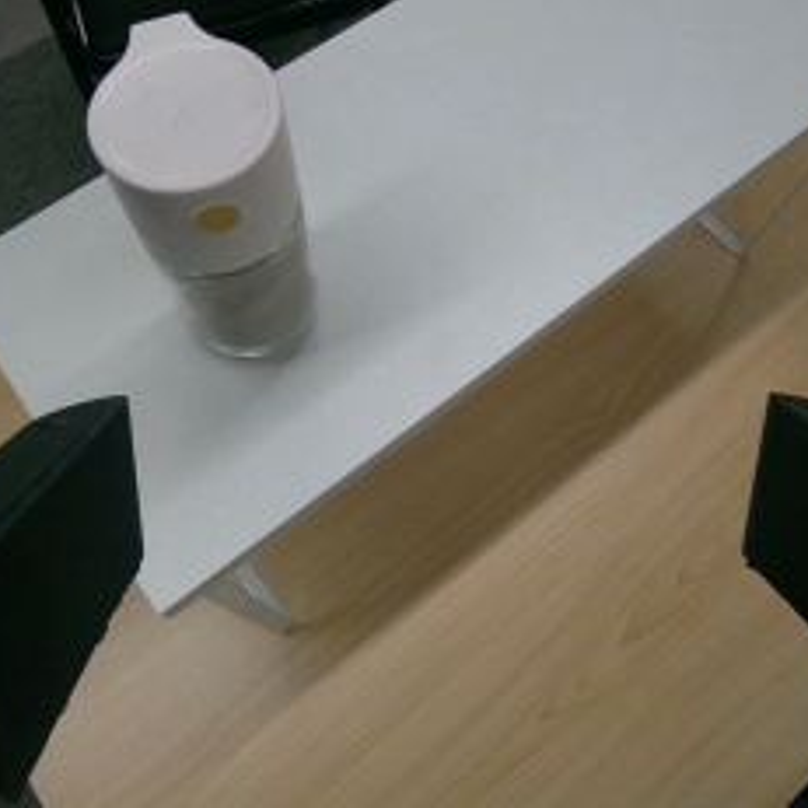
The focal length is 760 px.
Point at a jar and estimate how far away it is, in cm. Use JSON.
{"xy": [201, 187], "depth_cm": 24.3}
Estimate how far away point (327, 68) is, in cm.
45.6
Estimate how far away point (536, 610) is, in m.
0.548
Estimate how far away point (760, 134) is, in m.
0.419
